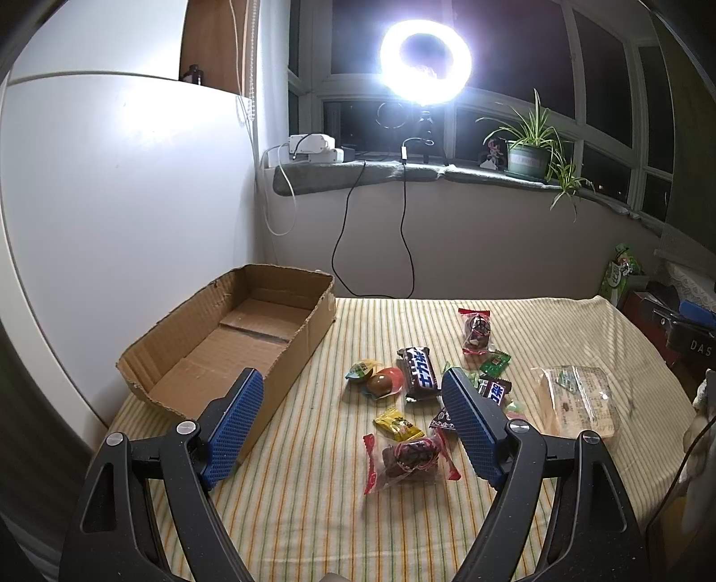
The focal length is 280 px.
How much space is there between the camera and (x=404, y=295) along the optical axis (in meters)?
0.78

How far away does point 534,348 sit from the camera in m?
0.32

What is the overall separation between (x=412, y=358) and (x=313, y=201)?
504 millimetres

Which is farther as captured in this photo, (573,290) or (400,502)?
(573,290)

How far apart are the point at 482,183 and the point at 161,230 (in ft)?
2.31

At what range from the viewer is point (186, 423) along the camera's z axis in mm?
68

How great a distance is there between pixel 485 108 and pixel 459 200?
0.94 meters

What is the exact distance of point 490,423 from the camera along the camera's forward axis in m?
0.07

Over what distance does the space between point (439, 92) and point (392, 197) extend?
0.37m

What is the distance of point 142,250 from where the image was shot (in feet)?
0.95

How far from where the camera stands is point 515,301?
0.42 metres

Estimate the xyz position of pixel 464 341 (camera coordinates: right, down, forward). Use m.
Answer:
(0.149, 0.060, 0.339)

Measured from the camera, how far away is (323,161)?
24.99 inches

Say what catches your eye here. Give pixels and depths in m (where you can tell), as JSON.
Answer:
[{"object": "empty cardboard box", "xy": [233, 345], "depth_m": 0.328}, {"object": "large clear-wrapped bread pack", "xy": [577, 403]}, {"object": "dark chocolate bar", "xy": [419, 374], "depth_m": 0.271}, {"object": "round orange candy", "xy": [383, 383], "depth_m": 0.270}, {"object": "yellow sweet", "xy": [398, 425], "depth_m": 0.229}, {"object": "red-ended clear pack", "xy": [410, 457]}]

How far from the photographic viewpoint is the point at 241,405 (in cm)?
8.7

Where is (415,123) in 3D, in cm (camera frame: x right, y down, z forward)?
(34.0, -90.6, 121.4)

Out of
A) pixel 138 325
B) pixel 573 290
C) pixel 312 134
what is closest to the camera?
pixel 138 325

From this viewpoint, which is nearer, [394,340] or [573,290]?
[394,340]
